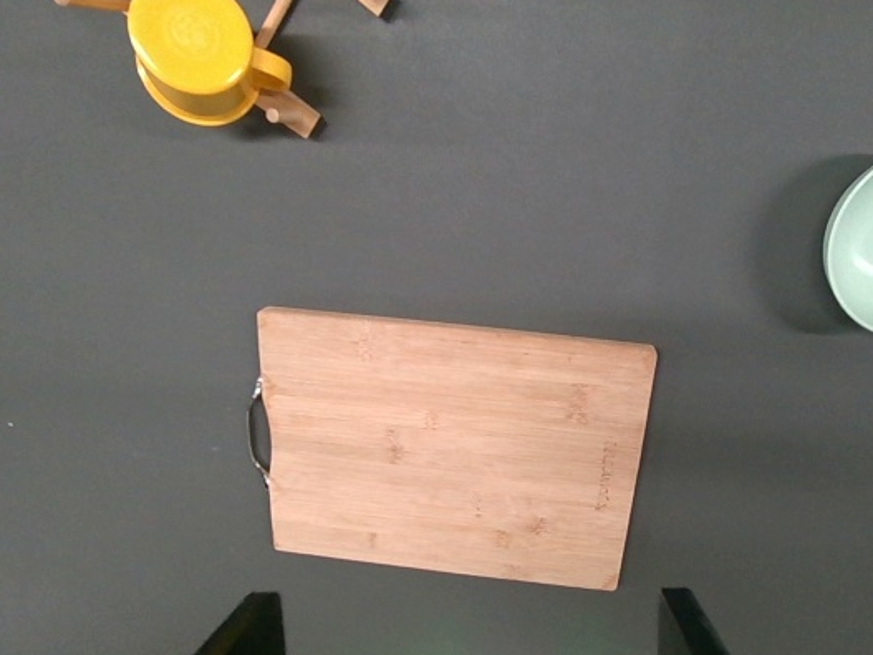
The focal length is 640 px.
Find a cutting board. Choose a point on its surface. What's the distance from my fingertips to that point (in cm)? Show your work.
Where the fingertips would meet: pixel (473, 631), depth ≈ 16.4 cm
Cutting board: pixel (451, 450), depth ≈ 56.5 cm
Ahead = object depth - fingertip depth = 56.5 - 16.4 = 40.1 cm
Right of the fingertips ≈ -4.4 cm
Down from the fingertips ≈ -0.8 cm
Total distance = √(ahead² + right² + down²) = √(40.1² + (-4.4)² + (-0.8)²) = 40.3 cm
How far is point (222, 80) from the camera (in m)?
0.394
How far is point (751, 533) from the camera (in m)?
0.584
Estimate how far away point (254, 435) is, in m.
0.587
